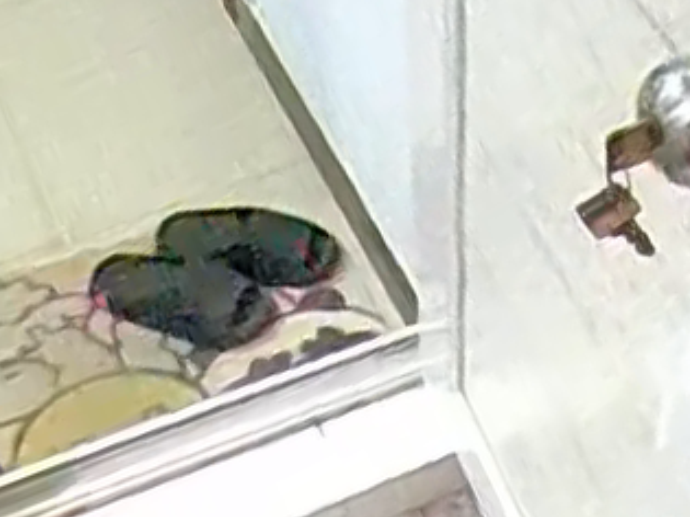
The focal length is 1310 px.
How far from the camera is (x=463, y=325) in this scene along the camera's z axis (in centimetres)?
141.4

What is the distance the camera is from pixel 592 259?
1.367 metres

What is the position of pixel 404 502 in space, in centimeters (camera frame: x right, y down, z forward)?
(6.5, 26.7, 143.0)

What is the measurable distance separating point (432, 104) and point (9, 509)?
603 mm

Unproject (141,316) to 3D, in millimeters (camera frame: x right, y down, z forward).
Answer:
(-264, 76, 1728)

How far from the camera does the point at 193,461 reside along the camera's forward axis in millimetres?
1410

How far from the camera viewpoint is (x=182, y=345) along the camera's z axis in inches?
66.70

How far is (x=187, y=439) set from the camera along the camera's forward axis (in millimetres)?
1415

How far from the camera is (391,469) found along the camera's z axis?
1.403 metres

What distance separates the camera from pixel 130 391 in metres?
1.683

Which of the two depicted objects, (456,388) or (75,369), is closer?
(456,388)

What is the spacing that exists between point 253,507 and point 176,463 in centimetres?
9.4

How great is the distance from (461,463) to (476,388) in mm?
81

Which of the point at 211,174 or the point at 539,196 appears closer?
the point at 539,196

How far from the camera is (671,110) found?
0.518 m

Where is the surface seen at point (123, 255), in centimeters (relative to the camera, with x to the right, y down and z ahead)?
(-29.1, -0.4, 175.7)

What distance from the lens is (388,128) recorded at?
144.2cm

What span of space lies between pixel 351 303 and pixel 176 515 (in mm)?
423

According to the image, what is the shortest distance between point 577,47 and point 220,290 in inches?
24.74

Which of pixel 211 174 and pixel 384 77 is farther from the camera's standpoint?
pixel 211 174
